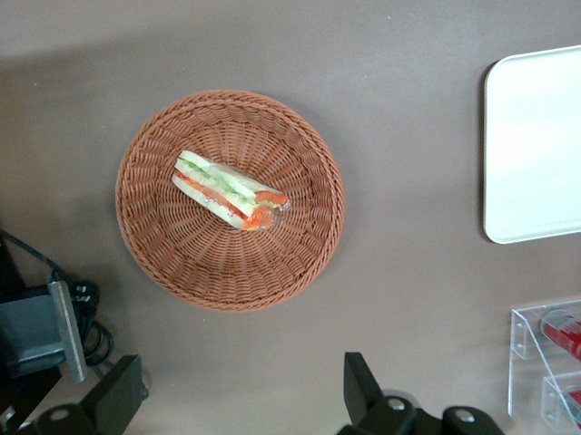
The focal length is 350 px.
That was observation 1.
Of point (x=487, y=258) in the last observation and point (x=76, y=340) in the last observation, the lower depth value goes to point (x=76, y=340) in the last observation.
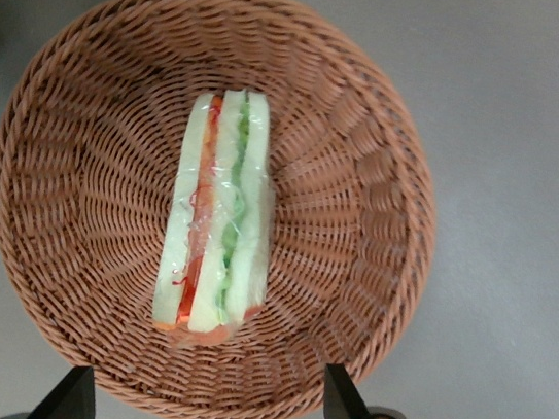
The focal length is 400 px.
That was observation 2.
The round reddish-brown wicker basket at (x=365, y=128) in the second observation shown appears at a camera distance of 9.7 in.
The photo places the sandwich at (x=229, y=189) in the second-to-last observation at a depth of 15.7 in.
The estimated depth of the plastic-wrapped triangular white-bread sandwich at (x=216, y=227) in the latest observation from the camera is 8.0 in.
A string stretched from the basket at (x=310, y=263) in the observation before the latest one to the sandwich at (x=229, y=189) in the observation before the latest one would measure 6.4 in.
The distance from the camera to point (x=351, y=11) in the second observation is 10.6 in.
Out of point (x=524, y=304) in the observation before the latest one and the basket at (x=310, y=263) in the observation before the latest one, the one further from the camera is point (x=524, y=304) in the observation before the latest one.
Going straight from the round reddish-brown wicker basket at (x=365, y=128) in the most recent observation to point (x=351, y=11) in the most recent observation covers 3.4 in.
